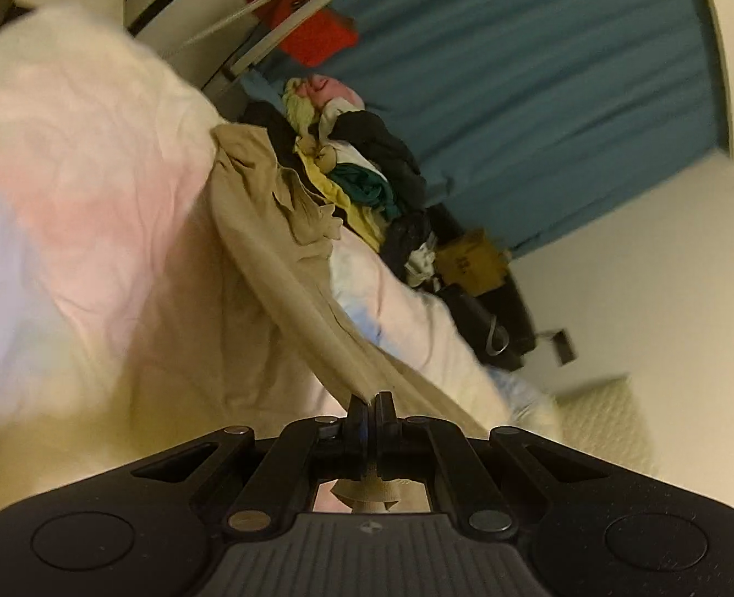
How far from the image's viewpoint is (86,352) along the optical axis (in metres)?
0.310

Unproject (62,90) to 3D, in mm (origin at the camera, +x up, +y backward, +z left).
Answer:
(262, -357, 382)

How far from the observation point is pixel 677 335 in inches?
63.39

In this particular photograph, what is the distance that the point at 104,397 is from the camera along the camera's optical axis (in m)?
0.309

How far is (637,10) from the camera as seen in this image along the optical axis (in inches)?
45.40

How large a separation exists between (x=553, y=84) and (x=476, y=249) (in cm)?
88.3

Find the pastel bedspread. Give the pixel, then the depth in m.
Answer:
(66, 184), 0.344 m

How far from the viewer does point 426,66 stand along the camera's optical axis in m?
1.443

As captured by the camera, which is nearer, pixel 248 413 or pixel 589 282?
pixel 248 413

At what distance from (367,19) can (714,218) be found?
6.709ft

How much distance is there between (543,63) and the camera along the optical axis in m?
1.393

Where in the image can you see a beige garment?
(269, 228)

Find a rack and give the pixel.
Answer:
[297, 21]

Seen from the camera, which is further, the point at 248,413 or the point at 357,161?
the point at 357,161

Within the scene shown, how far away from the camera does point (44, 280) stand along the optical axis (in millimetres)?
294

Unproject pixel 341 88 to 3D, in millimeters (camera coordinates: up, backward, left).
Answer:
(807, -1433, 99)

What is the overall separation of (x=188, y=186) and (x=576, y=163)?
190.0cm

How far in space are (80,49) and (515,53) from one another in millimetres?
1556

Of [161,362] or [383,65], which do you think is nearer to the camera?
[161,362]

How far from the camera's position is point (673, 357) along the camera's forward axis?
158.5 centimetres
